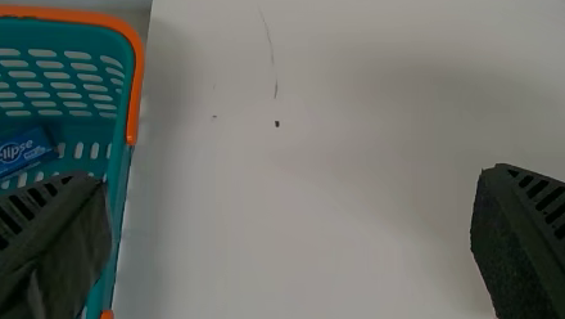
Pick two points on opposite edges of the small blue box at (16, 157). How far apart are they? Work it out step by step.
True span ~ 3.8 cm
Edges: (9, 139), (22, 170)
Span in pixels = sqrt((22 - 9)**2 + (170 - 139)**2) = 34 px
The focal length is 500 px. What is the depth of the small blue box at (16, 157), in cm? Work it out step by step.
Distance from the camera = focal length * true span / span in pixels = 500 * 3.8 / 34 = 55.9 cm
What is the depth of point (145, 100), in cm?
46.5
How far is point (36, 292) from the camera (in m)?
0.083
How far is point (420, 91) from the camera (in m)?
0.503
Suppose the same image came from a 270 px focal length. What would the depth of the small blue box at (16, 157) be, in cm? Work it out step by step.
Distance from the camera = focal length * true span / span in pixels = 270 * 3.8 / 34 = 30.2 cm
